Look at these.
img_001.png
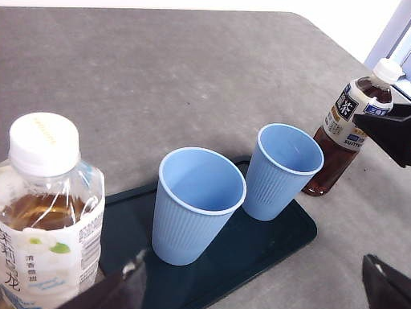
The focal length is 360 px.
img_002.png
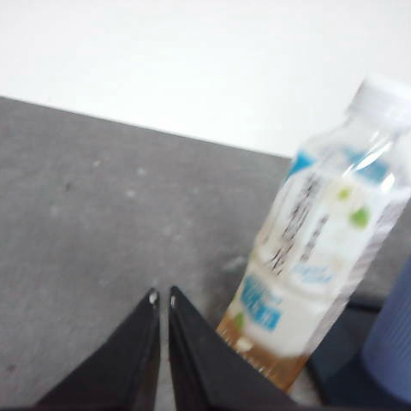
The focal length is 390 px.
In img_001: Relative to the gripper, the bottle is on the right.
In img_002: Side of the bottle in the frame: right.
